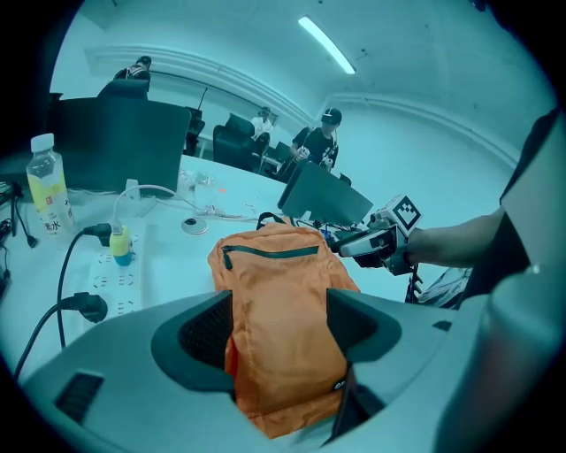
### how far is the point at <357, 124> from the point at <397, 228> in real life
Somewhere around 9.7 feet.

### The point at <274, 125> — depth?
9.3 feet, roughly.

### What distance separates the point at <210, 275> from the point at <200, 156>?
Around 8.8 feet.

